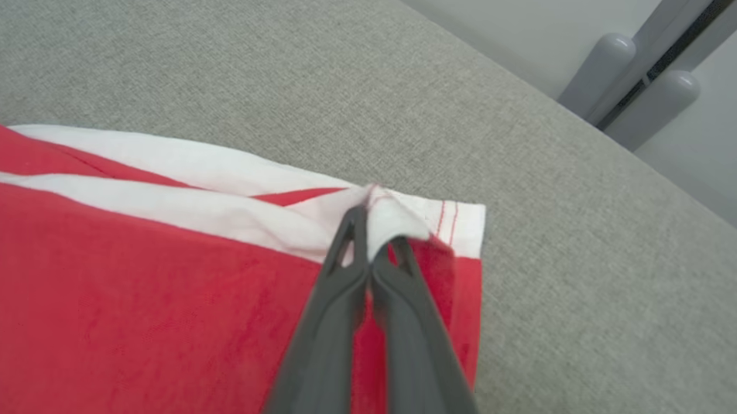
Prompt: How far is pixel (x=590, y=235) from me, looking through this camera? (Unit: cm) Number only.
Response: 16.8

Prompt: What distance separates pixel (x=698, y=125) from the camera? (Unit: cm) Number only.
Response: 38.7

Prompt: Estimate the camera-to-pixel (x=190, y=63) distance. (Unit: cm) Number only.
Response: 18.2

